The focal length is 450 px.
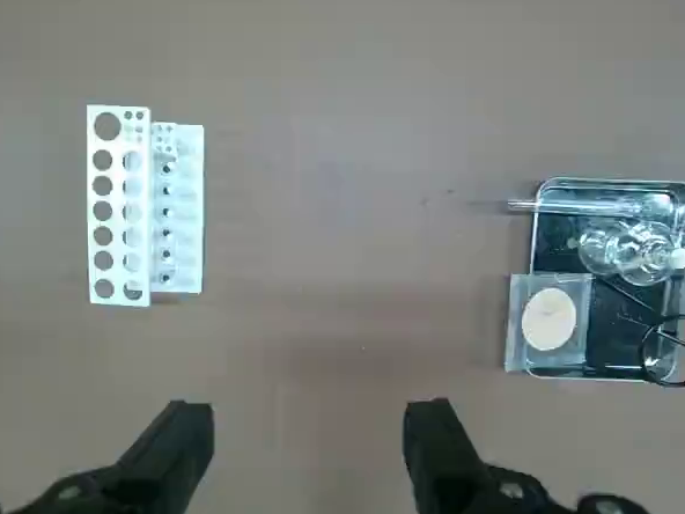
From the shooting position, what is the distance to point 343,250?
59.2 cm

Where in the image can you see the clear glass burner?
(630, 249)

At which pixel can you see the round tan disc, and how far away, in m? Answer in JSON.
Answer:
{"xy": [549, 317], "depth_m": 0.578}

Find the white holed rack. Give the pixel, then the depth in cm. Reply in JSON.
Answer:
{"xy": [144, 207], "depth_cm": 50.2}

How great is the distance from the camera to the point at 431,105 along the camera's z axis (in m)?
0.572

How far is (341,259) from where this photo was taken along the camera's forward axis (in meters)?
0.593

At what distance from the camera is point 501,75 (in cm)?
56.7

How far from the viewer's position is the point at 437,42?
564 millimetres

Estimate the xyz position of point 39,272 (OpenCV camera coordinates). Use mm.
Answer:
(-412, 21, 602)

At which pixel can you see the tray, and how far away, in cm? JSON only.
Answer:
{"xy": [610, 195], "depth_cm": 57.8}

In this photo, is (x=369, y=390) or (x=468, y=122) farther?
(x=369, y=390)

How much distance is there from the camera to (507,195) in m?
0.582

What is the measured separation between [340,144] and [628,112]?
0.367 metres

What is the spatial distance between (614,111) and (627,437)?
1.440 feet

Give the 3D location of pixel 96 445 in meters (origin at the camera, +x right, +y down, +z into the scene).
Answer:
(-0.351, 0.269, 0.625)

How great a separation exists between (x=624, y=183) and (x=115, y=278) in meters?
0.633

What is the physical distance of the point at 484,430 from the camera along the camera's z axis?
61.3 cm

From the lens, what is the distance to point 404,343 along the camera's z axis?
1.979ft

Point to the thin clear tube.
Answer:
(590, 205)

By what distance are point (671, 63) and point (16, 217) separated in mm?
869
